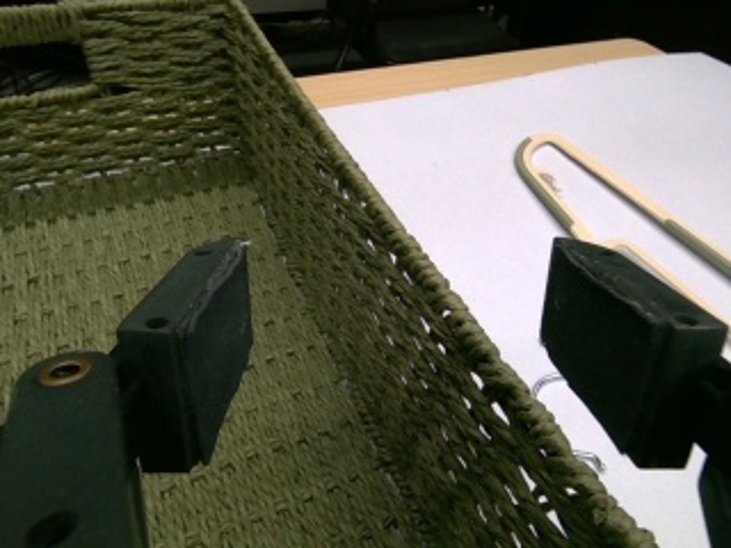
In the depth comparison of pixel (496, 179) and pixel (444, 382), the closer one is pixel (444, 382).
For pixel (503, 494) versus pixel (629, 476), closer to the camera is pixel (503, 494).
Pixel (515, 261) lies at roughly 33.7 centimetres from the camera.
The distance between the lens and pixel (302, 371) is 25.6 centimetres.
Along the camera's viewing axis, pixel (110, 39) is 29.3 centimetres out.
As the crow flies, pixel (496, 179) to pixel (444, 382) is 27.8 centimetres.
